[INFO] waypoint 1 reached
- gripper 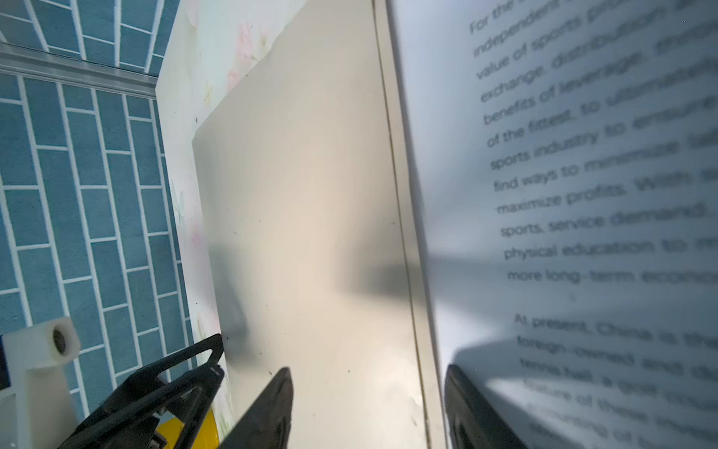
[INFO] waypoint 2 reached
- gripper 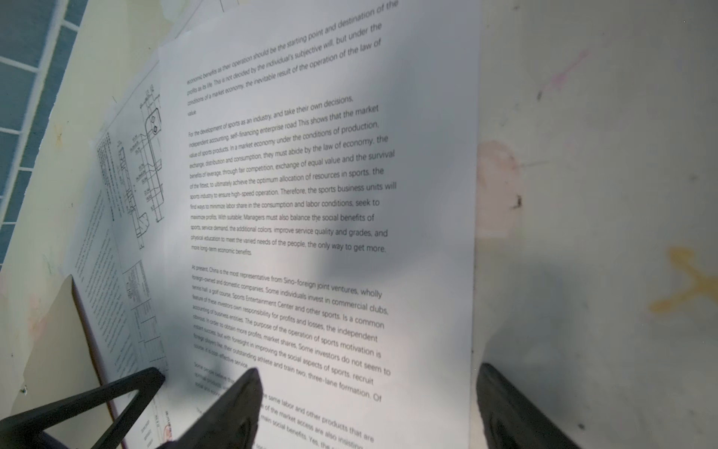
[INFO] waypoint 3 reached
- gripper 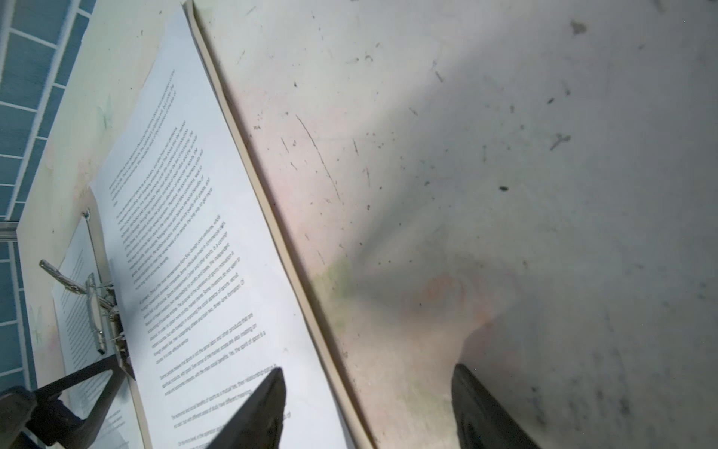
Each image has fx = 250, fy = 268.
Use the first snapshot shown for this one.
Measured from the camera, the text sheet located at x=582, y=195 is 6.1 cm away.
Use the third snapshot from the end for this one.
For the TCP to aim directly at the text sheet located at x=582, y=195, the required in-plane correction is 5.4 cm right and 6.8 cm up.
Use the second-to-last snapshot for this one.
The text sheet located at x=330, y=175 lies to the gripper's left.
